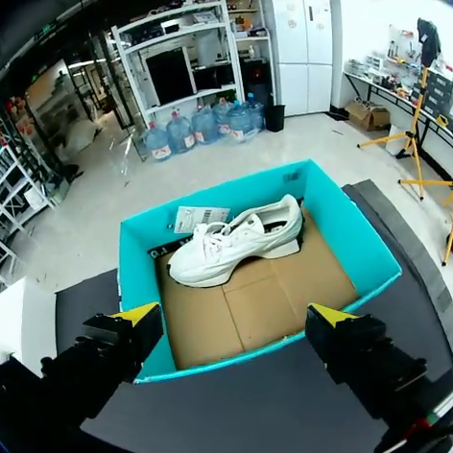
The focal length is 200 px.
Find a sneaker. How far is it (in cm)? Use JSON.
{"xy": [235, 242], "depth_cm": 34.8}
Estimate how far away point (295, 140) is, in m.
2.033
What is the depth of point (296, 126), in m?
2.232
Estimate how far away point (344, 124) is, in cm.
221.1
